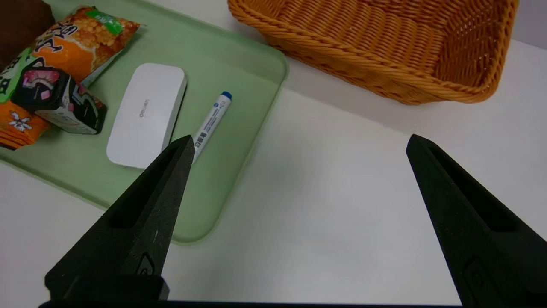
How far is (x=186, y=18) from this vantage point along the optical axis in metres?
0.38

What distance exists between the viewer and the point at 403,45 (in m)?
0.37

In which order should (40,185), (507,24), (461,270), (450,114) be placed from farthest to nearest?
(450,114) → (40,185) → (507,24) → (461,270)

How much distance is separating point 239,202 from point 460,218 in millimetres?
257

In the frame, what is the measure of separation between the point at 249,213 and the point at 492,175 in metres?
0.30

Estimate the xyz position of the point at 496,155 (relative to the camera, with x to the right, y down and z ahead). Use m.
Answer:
(0.276, -0.001, 0.344)

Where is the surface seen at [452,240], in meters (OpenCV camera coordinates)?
(0.055, 0.026, 0.085)

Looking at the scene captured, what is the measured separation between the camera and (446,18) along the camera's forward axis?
14.60 inches

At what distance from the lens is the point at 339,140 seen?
34.4 cm

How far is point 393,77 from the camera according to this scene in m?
0.28

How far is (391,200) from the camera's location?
32.3 cm

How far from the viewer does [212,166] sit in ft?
1.07

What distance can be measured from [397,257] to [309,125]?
181 mm

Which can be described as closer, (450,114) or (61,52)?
(61,52)

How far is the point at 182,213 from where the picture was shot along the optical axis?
1.017 ft

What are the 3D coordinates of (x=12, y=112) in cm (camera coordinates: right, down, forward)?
(-26.6, -4.3, 27.7)

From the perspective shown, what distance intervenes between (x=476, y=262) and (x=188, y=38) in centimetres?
40.2

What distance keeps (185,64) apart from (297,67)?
149 mm

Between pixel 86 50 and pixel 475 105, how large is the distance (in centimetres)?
48.9

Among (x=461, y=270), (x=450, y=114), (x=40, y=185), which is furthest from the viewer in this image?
(x=450, y=114)

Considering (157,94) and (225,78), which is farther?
(225,78)

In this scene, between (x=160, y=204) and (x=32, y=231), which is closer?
(x=160, y=204)

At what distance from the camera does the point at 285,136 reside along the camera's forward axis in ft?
1.13
